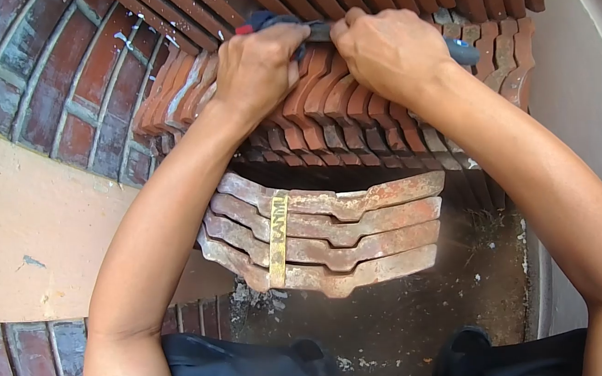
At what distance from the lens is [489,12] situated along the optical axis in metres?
0.22

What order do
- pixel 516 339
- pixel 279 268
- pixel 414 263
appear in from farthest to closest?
pixel 516 339 > pixel 279 268 > pixel 414 263

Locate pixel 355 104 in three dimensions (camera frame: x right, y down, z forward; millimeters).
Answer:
(57, -90, 293)

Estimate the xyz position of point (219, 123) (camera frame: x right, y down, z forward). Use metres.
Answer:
(-0.077, -0.059, 0.254)

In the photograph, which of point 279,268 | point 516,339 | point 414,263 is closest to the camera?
point 414,263

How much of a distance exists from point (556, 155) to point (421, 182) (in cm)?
12.5

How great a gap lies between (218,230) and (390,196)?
6.73 inches

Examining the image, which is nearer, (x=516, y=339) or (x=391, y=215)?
(x=391, y=215)

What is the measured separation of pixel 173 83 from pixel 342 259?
31.5 centimetres

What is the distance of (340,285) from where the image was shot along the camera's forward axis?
237mm

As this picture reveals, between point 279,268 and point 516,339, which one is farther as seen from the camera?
point 516,339

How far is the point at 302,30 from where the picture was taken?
26.7 cm

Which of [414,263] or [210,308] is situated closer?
[414,263]

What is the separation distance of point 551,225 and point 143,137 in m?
0.49

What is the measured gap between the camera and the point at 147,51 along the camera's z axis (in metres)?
0.36

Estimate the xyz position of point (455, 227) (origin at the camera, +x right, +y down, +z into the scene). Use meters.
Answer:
(0.299, 0.079, 0.493)

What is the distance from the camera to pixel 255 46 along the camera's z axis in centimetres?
23.2

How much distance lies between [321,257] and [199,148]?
0.480ft

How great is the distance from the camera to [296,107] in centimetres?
30.2

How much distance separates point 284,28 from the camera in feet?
0.83

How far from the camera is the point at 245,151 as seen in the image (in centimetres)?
35.8

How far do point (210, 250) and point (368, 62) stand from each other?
0.23 m

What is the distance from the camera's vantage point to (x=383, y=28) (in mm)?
205
